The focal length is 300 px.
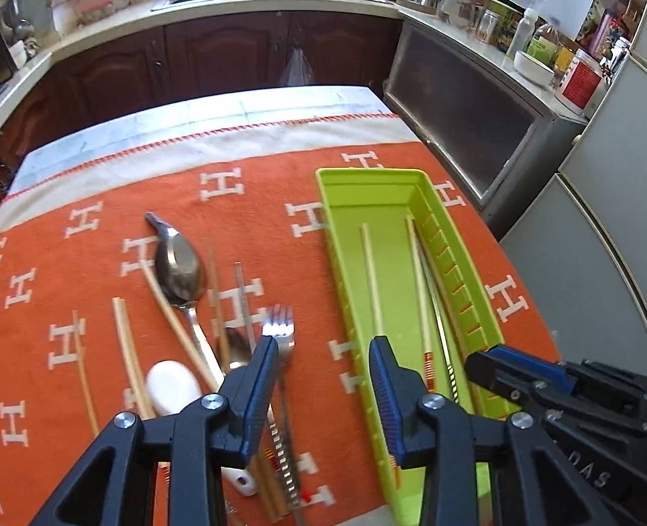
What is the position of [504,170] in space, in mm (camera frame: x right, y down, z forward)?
(433, -220, 613)

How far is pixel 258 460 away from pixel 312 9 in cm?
100.6

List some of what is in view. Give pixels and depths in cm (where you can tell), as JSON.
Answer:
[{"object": "white ceramic spoon", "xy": [172, 388], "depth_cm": 18.7}, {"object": "steel fork", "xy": [279, 331]}, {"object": "large steel spoon", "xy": [180, 272], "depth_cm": 23.4}, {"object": "long lime-green plastic tray", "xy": [333, 228], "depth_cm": 24.1}]

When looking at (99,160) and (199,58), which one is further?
(199,58)

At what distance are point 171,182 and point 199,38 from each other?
0.650m

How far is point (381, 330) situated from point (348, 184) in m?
0.145

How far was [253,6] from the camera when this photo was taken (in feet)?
1.972

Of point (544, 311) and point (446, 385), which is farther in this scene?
point (544, 311)

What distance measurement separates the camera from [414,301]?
265 mm

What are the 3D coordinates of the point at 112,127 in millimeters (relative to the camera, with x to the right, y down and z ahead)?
(-344, -220, 371)

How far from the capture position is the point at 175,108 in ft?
1.329

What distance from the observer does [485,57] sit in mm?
525

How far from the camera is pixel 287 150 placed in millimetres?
361

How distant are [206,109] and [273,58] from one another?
54.0 centimetres

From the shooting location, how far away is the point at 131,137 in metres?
0.356

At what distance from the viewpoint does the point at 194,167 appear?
327 millimetres

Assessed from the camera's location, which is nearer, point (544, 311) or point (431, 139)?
point (544, 311)

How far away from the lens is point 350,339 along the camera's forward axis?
0.776 feet
